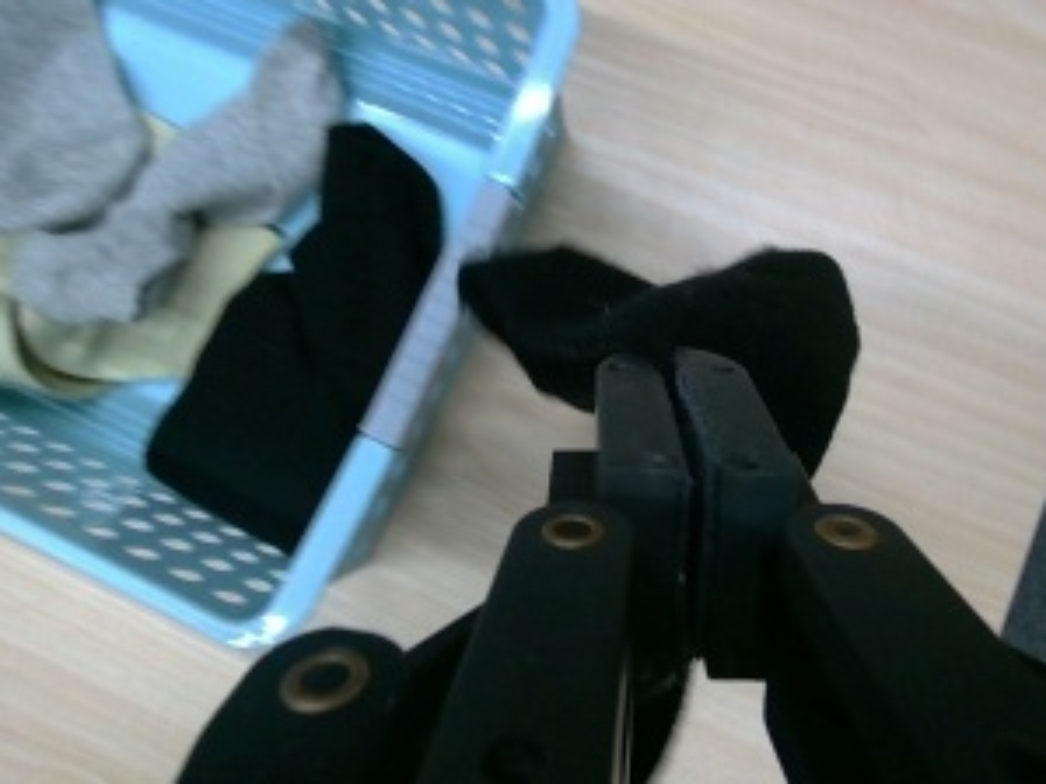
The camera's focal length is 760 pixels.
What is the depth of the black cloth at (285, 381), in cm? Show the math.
True span: about 14.6 cm
Endpoints: (213, 508), (411, 162)
Apparent span = sqrt((411 - 213)^2 + (508 - 162)^2) = 399 px
Depth = focal length * true span / apparent span = 760 * 14.6 / 399 = 27.8 cm
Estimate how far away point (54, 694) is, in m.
0.287
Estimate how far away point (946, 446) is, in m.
0.278
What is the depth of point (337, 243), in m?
0.281
